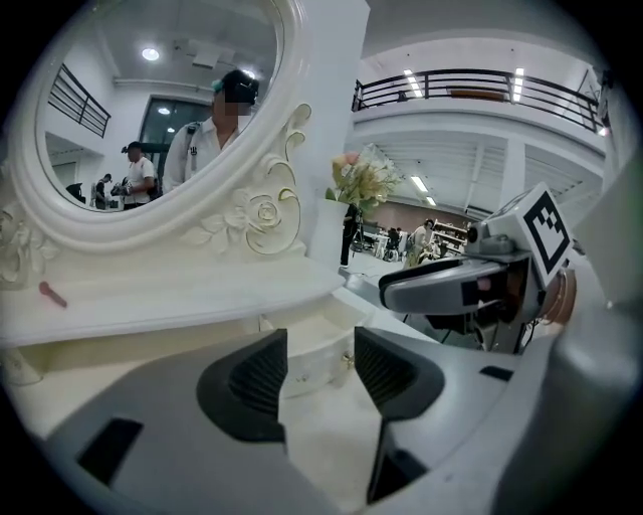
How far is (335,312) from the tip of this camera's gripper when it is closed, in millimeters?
173

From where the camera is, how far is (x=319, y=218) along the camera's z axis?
1.170ft

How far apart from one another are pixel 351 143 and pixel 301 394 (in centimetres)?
339.5

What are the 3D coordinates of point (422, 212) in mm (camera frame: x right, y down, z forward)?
(3003, -1301, 3928)

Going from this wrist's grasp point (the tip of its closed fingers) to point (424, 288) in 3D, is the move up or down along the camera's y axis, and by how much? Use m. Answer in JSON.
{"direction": "up", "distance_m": 0.030}

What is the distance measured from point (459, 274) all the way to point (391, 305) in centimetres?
5.8

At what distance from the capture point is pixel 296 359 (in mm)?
134

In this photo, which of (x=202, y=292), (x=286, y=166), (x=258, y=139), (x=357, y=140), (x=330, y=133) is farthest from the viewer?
(x=357, y=140)

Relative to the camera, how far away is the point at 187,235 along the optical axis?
0.18m

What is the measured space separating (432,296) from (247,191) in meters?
0.28

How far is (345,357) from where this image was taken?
175mm

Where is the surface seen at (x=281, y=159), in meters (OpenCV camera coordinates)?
(-0.071, -0.173, 0.238)

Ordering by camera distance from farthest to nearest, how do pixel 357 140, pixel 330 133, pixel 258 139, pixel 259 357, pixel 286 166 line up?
pixel 357 140, pixel 330 133, pixel 286 166, pixel 258 139, pixel 259 357

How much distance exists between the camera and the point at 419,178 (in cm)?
320.4

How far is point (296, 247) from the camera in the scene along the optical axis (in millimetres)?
339

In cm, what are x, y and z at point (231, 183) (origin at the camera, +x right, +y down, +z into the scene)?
(-13.6, -11.1, 19.7)

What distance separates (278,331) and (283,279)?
0.16m

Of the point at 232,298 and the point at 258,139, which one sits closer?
the point at 232,298

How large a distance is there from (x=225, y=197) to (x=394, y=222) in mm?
5003

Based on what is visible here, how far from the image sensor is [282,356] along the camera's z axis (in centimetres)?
8.5

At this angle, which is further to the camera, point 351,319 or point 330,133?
point 330,133

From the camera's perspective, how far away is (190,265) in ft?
0.65

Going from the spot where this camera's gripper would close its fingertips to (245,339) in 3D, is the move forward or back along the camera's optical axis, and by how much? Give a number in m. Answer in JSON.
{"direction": "back", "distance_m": 0.039}

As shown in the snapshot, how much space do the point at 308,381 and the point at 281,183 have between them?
31.3cm

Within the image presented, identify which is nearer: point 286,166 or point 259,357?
point 259,357

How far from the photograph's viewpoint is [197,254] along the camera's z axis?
20.4 cm

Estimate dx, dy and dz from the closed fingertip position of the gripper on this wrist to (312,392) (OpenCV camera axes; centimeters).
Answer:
(-1.9, 12.5, 4.8)
